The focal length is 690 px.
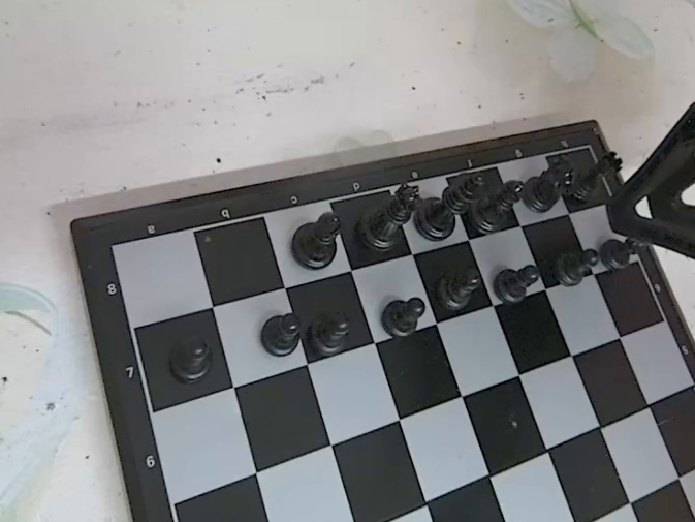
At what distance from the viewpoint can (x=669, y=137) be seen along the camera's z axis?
0.935 feet

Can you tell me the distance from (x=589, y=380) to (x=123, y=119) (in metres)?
0.247

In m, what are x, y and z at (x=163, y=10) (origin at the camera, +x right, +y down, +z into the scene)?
(-0.092, -0.118, 0.345)

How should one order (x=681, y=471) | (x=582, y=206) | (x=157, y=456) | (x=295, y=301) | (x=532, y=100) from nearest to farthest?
(x=157, y=456), (x=295, y=301), (x=681, y=471), (x=582, y=206), (x=532, y=100)

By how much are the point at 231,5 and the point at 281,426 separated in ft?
0.668

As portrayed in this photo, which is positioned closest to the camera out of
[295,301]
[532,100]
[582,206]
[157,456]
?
[157,456]

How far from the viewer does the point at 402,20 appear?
391mm

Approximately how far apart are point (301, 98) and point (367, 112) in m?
0.036

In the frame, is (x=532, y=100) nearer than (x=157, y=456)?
No

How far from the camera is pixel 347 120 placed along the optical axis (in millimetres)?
359

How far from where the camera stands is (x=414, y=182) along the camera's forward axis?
1.110ft

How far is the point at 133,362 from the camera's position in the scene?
0.273 meters

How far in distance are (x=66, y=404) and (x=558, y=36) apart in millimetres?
338

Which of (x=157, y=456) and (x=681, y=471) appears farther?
(x=681, y=471)

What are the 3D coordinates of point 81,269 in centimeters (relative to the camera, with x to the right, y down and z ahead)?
(-10.5, 0.2, 27.9)

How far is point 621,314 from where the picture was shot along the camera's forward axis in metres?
0.353

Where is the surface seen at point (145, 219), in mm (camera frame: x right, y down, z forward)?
(-84, -17, 292)

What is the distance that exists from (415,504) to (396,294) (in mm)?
84

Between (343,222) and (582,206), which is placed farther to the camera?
(582,206)

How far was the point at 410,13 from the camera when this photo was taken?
0.395 m

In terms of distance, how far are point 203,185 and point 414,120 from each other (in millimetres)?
120

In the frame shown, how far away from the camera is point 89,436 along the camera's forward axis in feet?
0.904

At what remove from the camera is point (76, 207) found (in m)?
0.302
